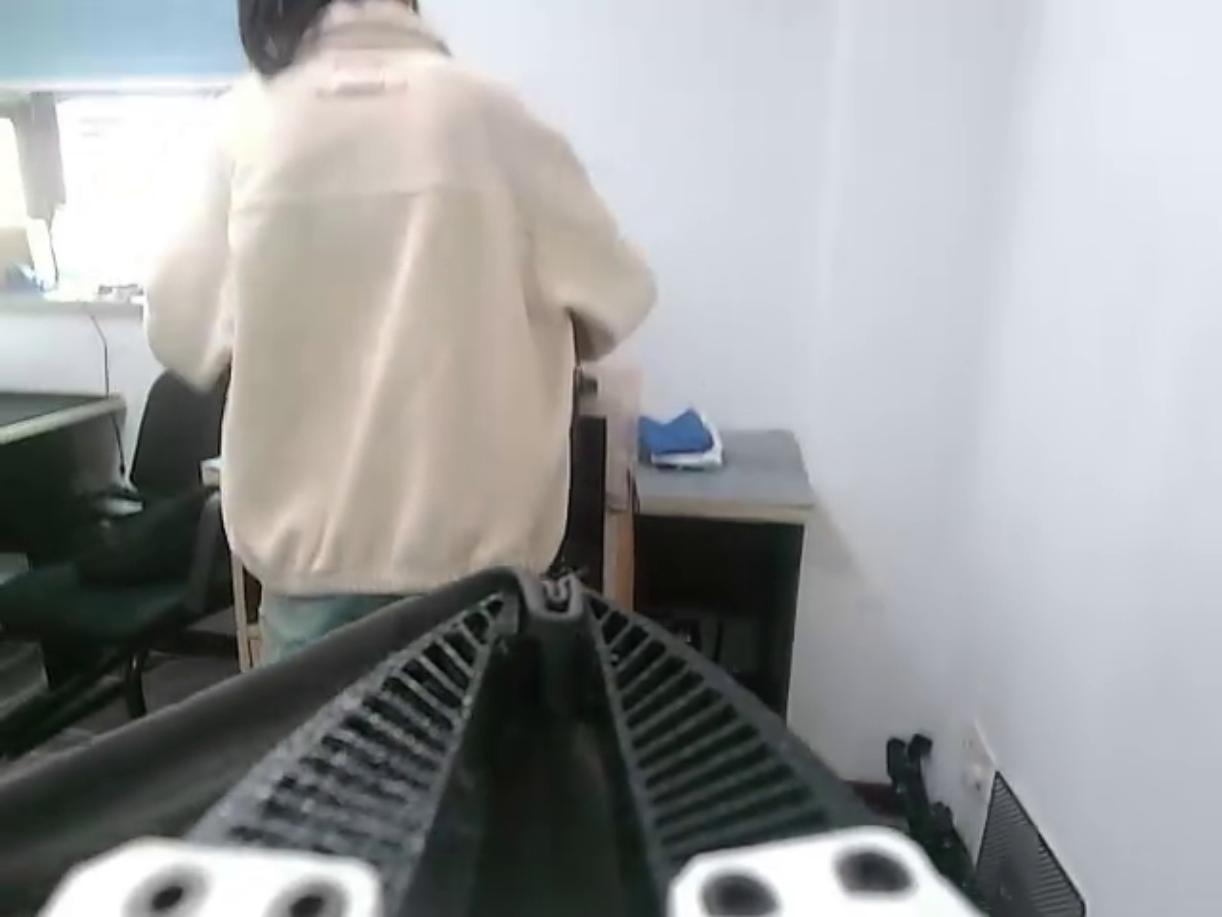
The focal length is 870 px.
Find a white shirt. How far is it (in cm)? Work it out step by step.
Pixel: (396, 253)
Endpoints: (285, 592), (483, 81)
Size in pixels = sqrt((483 - 285)^2 + (592 - 81)^2) = 548 px
Real size ≈ 60.6 cm
Depth = focal length * real size / size in pixels = 870 * 60.6 / 548 = 96.2 cm
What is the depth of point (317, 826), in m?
0.082
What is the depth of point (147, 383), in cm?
209.5
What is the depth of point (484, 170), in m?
0.916
